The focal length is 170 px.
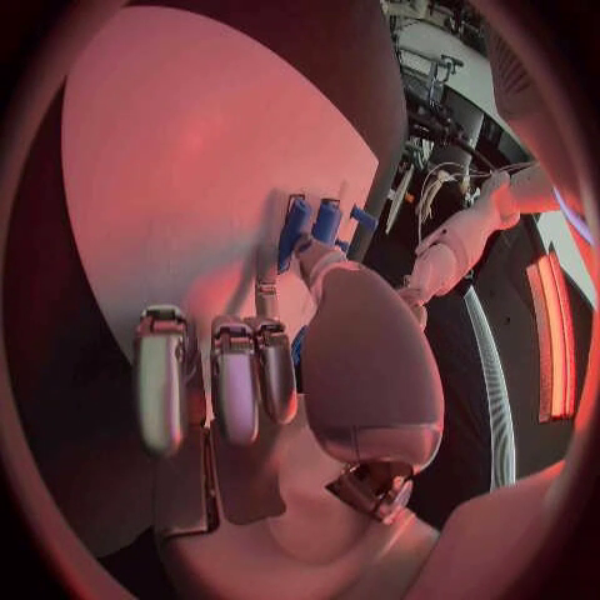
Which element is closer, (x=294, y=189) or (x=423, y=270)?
(x=294, y=189)

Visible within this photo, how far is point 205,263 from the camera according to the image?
9.1cm

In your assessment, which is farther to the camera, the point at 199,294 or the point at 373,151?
the point at 373,151

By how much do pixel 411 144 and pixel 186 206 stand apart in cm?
142.8

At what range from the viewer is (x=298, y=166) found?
11.6cm

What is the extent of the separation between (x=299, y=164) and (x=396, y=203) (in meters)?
1.58

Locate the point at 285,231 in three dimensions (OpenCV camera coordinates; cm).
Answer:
(-0.8, -4.3, 13.1)

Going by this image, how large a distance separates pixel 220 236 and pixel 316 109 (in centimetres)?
10.6

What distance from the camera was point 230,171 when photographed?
0.254 feet

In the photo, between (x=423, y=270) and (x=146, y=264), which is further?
(x=423, y=270)

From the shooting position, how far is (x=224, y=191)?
0.08 m

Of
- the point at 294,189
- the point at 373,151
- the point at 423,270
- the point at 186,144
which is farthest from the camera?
the point at 423,270

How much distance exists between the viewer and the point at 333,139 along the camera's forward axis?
132 millimetres

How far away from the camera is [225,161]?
2.84 inches

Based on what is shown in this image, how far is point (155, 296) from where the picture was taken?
0.233 ft

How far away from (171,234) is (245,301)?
3.16 inches

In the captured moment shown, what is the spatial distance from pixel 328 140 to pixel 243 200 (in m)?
0.10

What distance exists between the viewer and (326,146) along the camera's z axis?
0.13 meters

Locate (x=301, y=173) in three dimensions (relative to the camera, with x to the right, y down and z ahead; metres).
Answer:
(0.005, -0.082, 0.123)

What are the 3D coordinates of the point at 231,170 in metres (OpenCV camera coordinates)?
(-0.035, -0.056, 0.078)

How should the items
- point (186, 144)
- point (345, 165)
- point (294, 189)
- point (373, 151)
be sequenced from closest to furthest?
point (186, 144) < point (294, 189) < point (345, 165) < point (373, 151)

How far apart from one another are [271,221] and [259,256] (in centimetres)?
2.4

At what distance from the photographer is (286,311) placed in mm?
229
